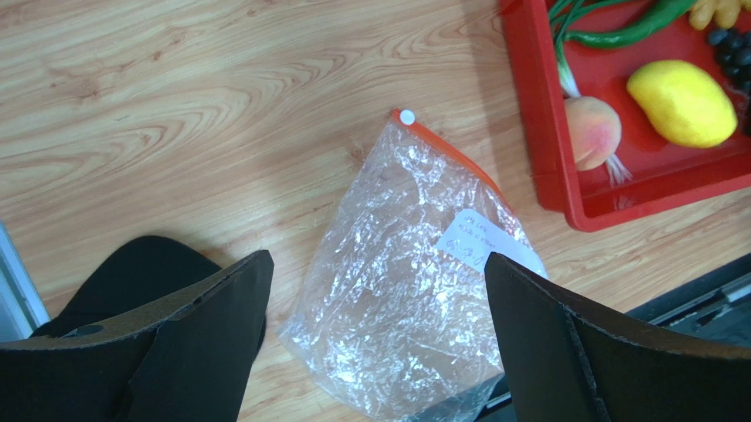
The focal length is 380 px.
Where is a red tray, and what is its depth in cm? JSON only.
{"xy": [682, 174], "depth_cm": 43.9}
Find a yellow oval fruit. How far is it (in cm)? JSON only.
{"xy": [682, 98], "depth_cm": 39.2}
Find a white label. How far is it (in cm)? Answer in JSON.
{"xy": [473, 238], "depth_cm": 40.5}
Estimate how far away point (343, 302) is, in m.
0.397
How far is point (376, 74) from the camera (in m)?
0.389
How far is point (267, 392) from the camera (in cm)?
38.9
